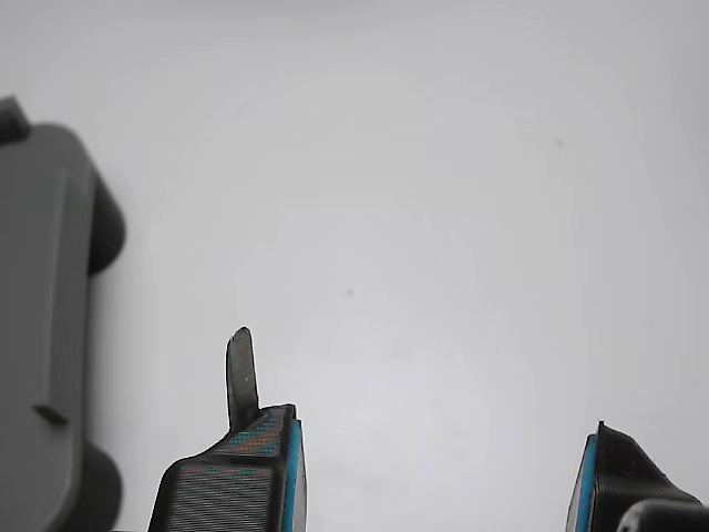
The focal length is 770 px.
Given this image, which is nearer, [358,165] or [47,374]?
[47,374]

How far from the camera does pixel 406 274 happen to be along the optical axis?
309 millimetres

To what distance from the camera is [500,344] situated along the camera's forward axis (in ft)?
0.96

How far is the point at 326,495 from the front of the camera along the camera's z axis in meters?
0.27

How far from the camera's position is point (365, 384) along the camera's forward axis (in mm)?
290

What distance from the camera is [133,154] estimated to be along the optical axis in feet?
1.12

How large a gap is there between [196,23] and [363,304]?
0.19 meters

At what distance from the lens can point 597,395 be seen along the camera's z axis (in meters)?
0.28

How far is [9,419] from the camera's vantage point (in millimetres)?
236

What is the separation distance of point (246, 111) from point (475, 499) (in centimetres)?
20.3

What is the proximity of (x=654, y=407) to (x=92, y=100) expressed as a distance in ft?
0.99

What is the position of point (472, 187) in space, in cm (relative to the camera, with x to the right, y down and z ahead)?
(4.5, -4.1, 32.5)

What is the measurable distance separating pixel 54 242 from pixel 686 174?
273 mm

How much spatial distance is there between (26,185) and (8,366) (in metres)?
0.08

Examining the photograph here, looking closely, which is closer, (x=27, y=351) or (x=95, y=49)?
(x=27, y=351)

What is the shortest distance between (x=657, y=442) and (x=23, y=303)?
24.5 centimetres

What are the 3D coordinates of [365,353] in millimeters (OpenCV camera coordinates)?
(-1, 27, 295)

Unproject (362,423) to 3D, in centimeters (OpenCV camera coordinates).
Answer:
(-0.2, 5.2, 28.3)

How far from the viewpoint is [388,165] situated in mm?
332

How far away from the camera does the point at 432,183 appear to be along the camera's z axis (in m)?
0.33

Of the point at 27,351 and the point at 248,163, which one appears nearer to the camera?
the point at 27,351
